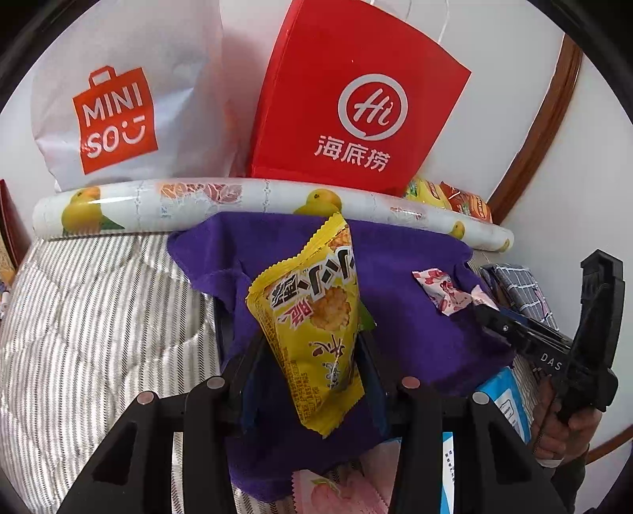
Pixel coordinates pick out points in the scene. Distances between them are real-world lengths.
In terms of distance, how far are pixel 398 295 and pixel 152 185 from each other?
0.27m

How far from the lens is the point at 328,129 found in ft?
0.76

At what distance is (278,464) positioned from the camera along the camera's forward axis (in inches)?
3.78

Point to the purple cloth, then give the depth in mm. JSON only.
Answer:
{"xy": [408, 278], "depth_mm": 276}

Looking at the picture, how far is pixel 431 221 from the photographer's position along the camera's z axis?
0.31 m

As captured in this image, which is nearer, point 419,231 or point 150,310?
point 150,310

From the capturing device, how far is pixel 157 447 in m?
0.05

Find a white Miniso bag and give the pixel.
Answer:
(118, 99)

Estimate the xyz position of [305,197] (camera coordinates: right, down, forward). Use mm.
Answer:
(-6, -75, 230)

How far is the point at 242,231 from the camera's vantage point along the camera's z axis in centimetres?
21.5

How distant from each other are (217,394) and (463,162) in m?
0.63

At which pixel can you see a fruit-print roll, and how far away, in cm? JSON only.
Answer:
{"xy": [253, 197], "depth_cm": 21.2}

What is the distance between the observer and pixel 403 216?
0.28 metres

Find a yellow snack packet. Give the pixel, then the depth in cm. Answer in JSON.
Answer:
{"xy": [312, 316], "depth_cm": 9.1}

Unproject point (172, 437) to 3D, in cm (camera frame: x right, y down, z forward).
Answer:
(-4.9, 5.8, 6.1)

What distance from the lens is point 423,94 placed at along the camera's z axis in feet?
0.66

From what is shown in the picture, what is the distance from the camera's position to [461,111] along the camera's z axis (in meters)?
0.34

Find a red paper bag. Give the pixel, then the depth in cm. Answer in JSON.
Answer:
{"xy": [356, 106], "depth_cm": 21.1}

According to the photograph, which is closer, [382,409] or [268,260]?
[382,409]

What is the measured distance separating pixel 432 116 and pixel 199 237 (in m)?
0.30

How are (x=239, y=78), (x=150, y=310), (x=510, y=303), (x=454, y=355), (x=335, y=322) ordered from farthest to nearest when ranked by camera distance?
(x=510, y=303) → (x=239, y=78) → (x=454, y=355) → (x=150, y=310) → (x=335, y=322)

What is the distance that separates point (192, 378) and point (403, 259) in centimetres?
26.5
